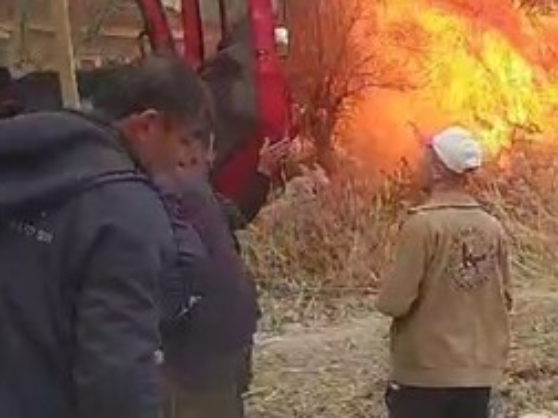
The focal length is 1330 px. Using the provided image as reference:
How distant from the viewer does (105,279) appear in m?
2.32

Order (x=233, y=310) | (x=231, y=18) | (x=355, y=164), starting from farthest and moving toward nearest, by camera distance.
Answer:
1. (x=355, y=164)
2. (x=231, y=18)
3. (x=233, y=310)

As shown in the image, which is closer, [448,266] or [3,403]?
[3,403]

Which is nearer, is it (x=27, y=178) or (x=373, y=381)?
(x=27, y=178)

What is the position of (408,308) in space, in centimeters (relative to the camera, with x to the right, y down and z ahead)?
(42, 32, 428)

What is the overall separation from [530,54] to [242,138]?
21.5 feet

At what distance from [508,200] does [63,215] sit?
8617 mm

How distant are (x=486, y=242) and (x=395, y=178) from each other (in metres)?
6.43

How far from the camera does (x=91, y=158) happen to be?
94.9 inches

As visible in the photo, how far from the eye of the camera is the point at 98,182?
7.77 ft

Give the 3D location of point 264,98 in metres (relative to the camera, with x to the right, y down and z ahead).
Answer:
(-0.06, -0.49, 5.91)

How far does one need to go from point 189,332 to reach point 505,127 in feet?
27.0

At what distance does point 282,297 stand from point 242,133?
333 cm

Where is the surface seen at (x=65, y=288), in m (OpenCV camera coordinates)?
(-0.37, 0.14, 2.36)

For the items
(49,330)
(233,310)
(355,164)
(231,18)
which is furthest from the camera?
(355,164)

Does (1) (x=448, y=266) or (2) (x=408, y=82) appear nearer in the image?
(1) (x=448, y=266)

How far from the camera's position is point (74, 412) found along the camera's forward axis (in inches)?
93.2

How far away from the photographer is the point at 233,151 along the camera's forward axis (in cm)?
593

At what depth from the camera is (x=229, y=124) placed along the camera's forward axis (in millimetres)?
5948

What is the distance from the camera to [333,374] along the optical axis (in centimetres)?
678

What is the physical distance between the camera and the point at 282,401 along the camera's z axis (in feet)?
20.8

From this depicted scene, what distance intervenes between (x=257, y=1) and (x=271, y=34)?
0.17 m

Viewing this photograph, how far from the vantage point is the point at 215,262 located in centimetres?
365
